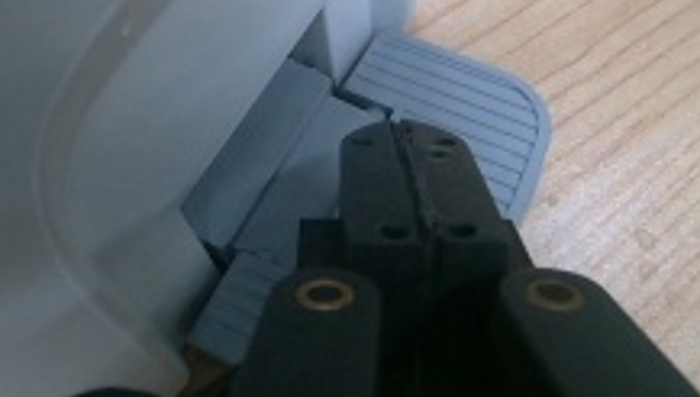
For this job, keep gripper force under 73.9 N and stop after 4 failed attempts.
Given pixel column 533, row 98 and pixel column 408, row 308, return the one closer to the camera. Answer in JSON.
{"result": "pixel column 408, row 308"}

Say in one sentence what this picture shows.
A black gripper reaches over a ridged grey part that looks like a pedal, at the base of a pale plastic object.

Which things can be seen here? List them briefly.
A black gripper, a ridged grey pedal-like part, a pale plastic body and a light wood-grain surface.

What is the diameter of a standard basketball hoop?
18 inches, or about 46 cm

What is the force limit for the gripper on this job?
The gripper force must stay under 73.9 N.

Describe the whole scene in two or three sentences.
A dark gripper with its jaws together comes in from the bottom of the view, over a grey part with ridged ends. The part sits at the base of a smooth, pale plastic object that fills the left side. A light surface with wood grain shows on the right.

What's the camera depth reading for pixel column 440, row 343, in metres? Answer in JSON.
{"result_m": 0.080}

